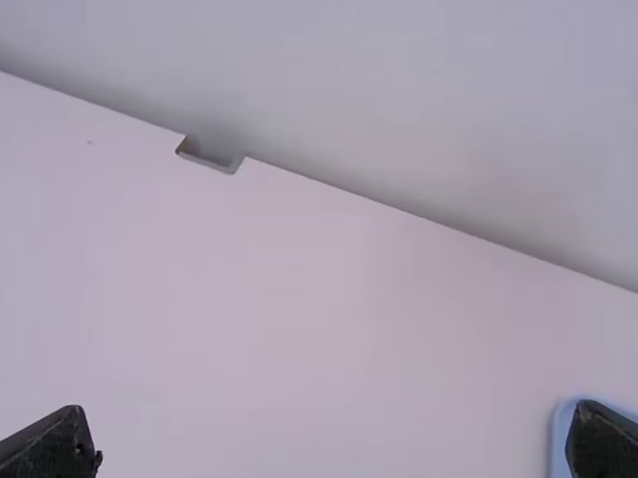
Does the point at (622,150) lie farther from the camera than the point at (34,48)?

Nope

How distant is the point at (633,211) from the point at (74,317)?

483 millimeters

Distance of the point at (320,387) from the lens?

367 millimeters

